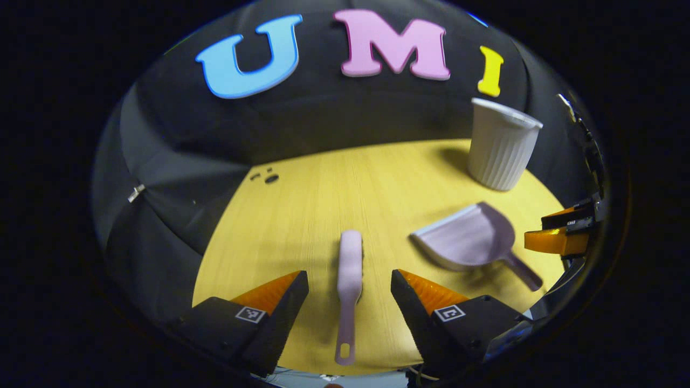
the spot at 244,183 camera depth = 24 in
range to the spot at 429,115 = 20 in
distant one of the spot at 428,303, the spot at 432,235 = the spot at 432,235
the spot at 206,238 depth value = 19 in
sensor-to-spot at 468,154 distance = 21 in
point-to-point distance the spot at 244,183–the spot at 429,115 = 30 in
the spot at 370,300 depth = 9 in
